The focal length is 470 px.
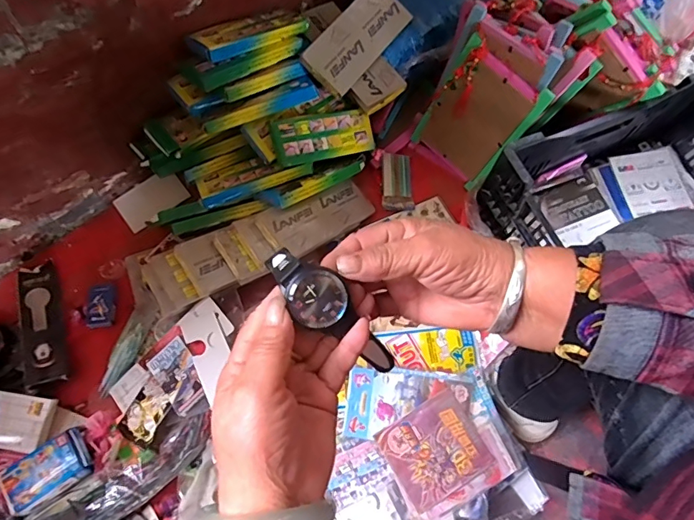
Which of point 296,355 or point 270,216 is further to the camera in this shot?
point 270,216

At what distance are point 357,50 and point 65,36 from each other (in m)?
0.419

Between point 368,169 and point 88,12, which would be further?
point 368,169

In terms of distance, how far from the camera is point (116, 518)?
2.051 ft

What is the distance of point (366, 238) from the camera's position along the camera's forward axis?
11.98 inches

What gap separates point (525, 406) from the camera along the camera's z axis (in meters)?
0.635

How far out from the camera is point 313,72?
2.432ft

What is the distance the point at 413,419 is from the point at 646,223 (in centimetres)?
39.3

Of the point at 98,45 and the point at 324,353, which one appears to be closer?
the point at 324,353

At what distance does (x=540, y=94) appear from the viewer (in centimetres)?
69.6

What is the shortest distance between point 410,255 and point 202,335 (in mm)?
492

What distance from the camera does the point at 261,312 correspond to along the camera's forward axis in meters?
0.278

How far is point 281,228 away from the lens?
2.367 feet

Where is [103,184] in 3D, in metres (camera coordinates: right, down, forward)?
(-0.418, -0.129, 0.801)

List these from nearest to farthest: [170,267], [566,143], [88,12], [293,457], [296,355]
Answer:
[293,457] → [296,355] → [88,12] → [170,267] → [566,143]

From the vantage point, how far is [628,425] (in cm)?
37.6

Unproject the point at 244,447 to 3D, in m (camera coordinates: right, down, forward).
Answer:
(-0.051, 0.093, 0.232)

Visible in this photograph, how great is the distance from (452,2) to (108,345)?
821mm

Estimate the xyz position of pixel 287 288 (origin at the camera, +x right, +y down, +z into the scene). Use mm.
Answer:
(-36, 18, 281)

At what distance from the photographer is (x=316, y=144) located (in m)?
0.752

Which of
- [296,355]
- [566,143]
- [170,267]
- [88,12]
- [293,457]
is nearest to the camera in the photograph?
[293,457]

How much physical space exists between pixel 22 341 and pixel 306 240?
46.8 cm

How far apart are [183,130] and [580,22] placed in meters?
0.630
